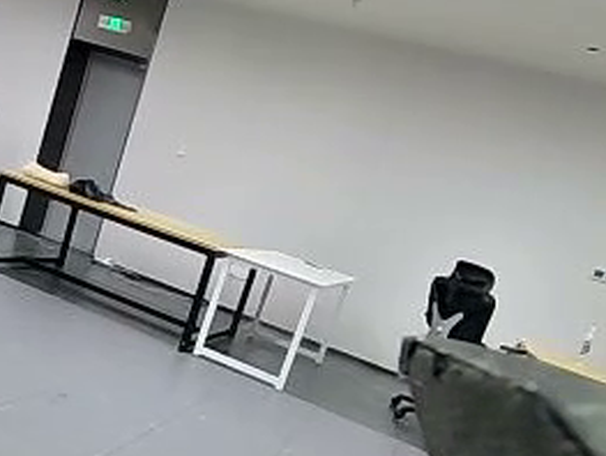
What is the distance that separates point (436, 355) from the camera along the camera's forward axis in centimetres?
9.5

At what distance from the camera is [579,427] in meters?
0.071

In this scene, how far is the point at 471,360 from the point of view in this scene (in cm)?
8.9

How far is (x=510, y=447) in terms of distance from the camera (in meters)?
0.077
